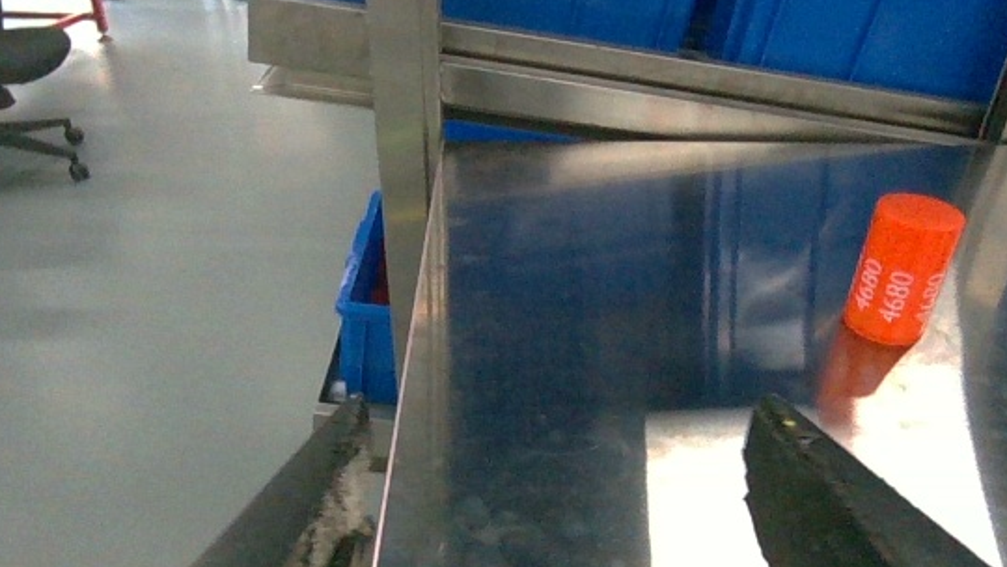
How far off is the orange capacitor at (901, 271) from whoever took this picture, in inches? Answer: 17.2
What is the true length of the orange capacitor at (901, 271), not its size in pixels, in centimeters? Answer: 9.4
